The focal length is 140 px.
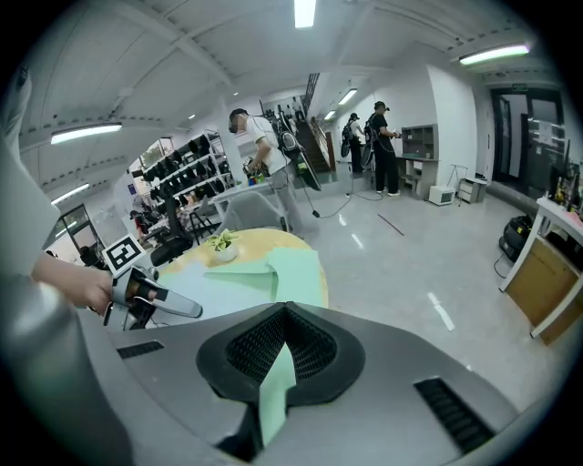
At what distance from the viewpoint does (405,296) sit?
780 millimetres

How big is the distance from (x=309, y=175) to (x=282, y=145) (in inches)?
14.32

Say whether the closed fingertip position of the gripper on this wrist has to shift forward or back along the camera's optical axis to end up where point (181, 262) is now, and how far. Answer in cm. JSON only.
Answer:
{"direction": "forward", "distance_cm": 33.5}

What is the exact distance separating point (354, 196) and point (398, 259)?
6.026ft

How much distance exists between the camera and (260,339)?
0.254 ft

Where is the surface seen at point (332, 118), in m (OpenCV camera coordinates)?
(1.649, -4.354, 4.199)

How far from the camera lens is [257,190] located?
4.569ft

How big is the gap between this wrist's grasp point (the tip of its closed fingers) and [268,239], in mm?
339

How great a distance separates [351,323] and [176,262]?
0.61 m

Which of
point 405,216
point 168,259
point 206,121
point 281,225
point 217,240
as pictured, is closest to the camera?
point 217,240

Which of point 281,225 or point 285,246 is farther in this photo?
point 281,225

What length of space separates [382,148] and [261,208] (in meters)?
2.47

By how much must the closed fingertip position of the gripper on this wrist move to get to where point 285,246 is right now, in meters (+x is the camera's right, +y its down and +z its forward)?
(-0.004, -0.018, 0.281)

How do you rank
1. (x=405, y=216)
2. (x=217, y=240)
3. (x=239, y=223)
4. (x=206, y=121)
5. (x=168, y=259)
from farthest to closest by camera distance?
(x=206, y=121)
(x=405, y=216)
(x=168, y=259)
(x=239, y=223)
(x=217, y=240)

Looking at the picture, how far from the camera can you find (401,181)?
2378mm

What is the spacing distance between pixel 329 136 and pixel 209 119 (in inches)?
221.60

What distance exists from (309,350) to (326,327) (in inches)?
0.97

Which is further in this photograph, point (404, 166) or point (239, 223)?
point (404, 166)

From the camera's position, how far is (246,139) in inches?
236.60

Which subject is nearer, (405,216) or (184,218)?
(405,216)

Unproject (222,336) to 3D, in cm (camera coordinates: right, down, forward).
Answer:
(-4.2, 6.5, 7.0)

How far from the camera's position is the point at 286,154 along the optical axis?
1143mm

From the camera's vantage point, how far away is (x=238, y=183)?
5.068 feet

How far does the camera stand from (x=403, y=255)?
1086mm

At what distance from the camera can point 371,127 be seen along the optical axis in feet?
6.10

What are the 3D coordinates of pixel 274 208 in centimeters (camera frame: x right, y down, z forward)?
(-9.6, -16.2, 88.8)

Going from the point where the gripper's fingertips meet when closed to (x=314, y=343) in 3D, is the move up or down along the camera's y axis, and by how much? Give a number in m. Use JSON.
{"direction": "down", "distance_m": 0.020}
